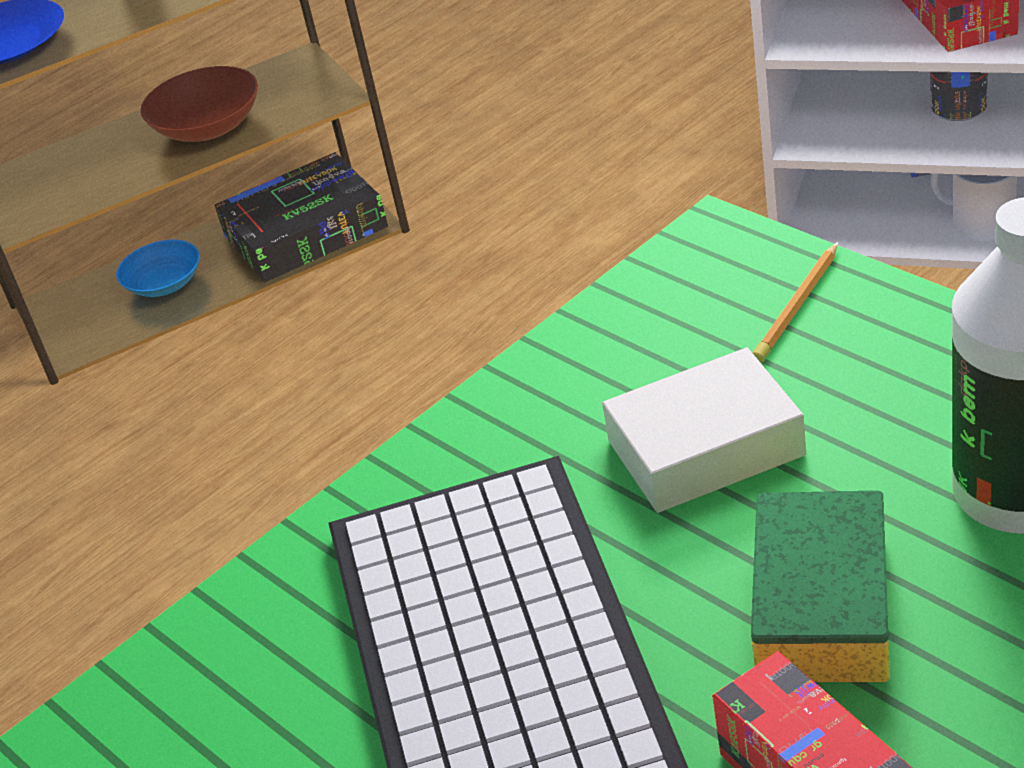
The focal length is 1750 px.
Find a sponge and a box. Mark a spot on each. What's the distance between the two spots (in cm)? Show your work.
Sponge: pixel (822, 584), depth: about 82.0 cm
Box: pixel (704, 429), depth: about 92.1 cm
Difference in the image plane: about 8.3 cm
Depth difference = 92.1 - 82.0 = 10.1 cm
Total distance = sqrt(difference in the image plane^2 + depth difference^2) = sqrt(8.3^2 + 10.1^2) = 13.1 cm
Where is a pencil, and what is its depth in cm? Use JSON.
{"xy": [794, 304], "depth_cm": 102.4}
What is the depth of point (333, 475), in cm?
223.8
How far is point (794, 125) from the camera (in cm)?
238.3
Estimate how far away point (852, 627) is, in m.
0.797
